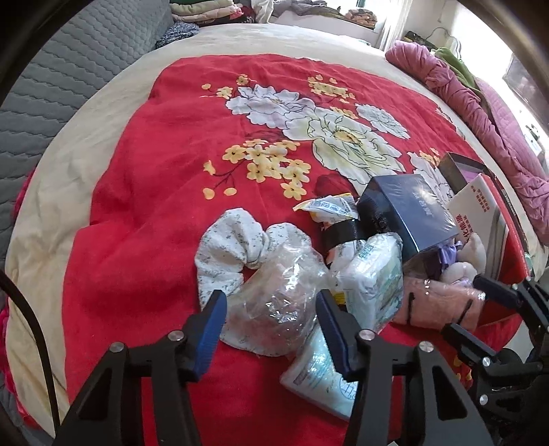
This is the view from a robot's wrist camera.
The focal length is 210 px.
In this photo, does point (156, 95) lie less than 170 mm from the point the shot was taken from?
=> Nope
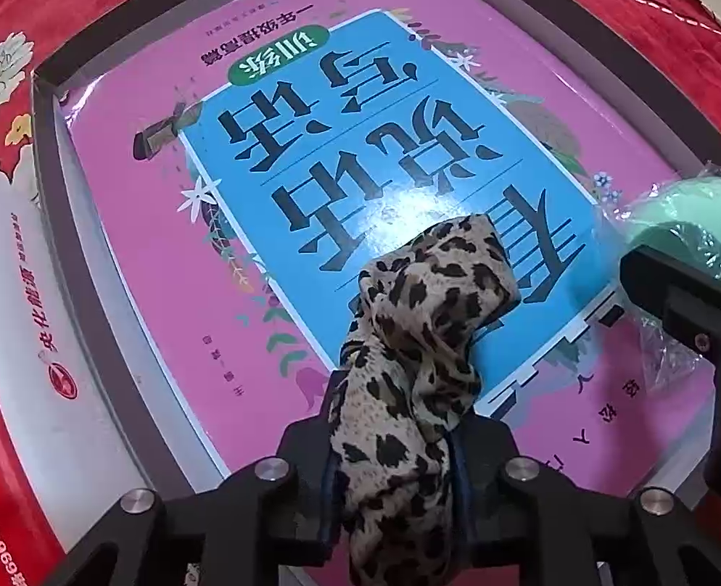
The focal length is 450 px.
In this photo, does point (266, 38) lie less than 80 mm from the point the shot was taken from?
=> Nope
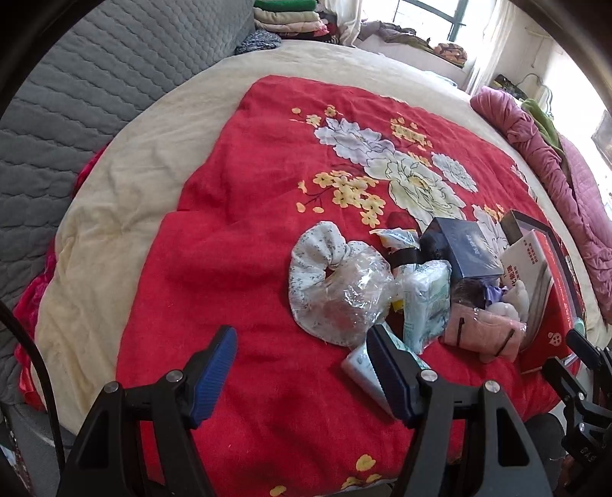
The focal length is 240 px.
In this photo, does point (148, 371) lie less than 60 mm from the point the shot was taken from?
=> Nope
